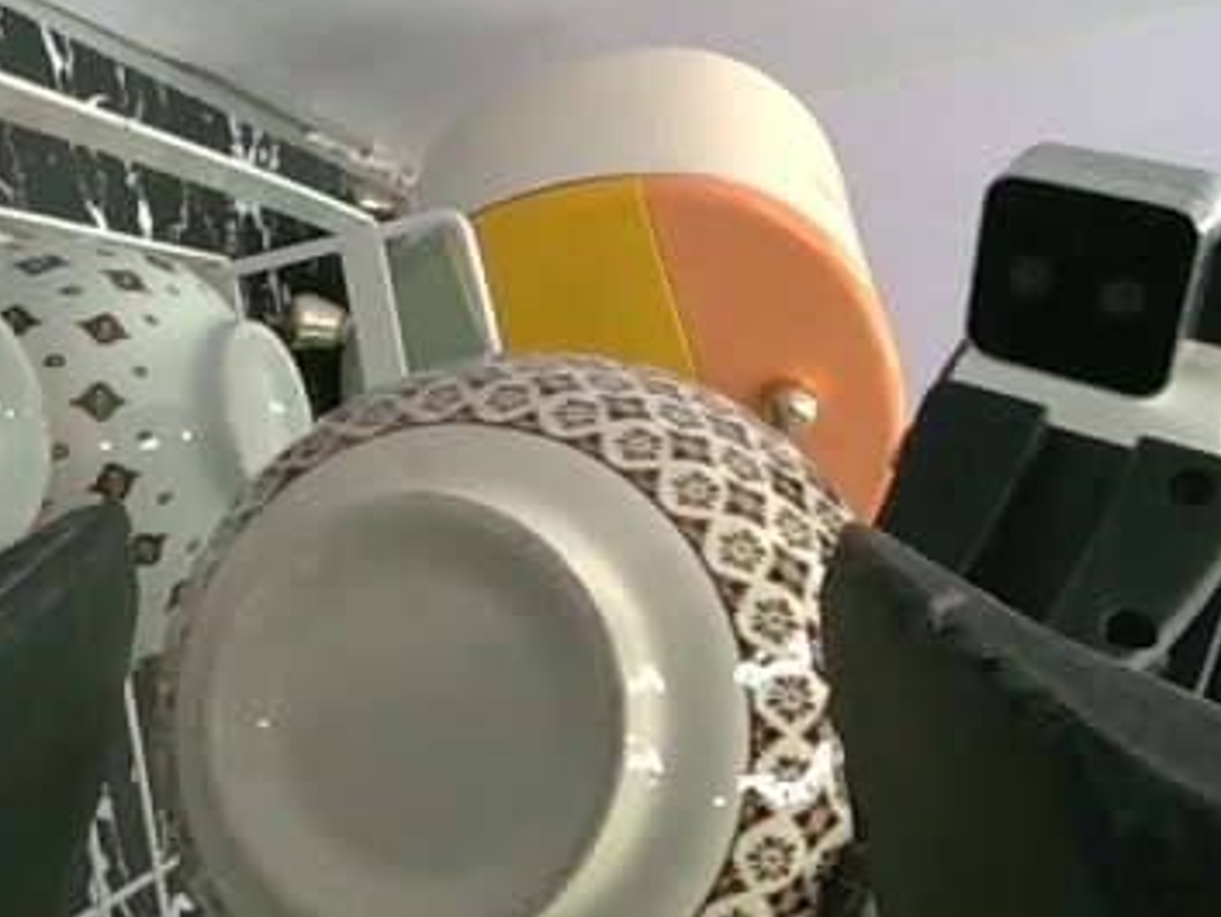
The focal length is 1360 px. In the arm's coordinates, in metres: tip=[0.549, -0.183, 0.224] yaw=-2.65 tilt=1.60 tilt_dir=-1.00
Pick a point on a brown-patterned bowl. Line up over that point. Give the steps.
Brown-patterned bowl: pixel (499, 766)
Going straight down, the gripper lands at: (451, 552)
Error right in the image ≈ 0.017 m
Error up in the image ≈ -0.017 m
Image right, in the arm's axes = (cos(yaw), sin(yaw)) = (cos(-2.65), sin(-2.65)) = (-0.882, -0.472)
Image up, in the arm's axes = (-sin(yaw), cos(yaw)) = (0.472, -0.882)
Move = error right × image right + error up × image up = 0.017 × (-0.882, -0.472) + (-0.017) × (0.472, -0.882) = (-0.023, 0.007) m
Target = tip + move = (0.549, -0.183) + (-0.023, 0.007) = (0.526, -0.176) m
Distance to move = √((-0.023)² + 0.007²) = 0.024 m
Lined up to begin with (within 0.02 m)? 0.024 ≥ 0.02, so no
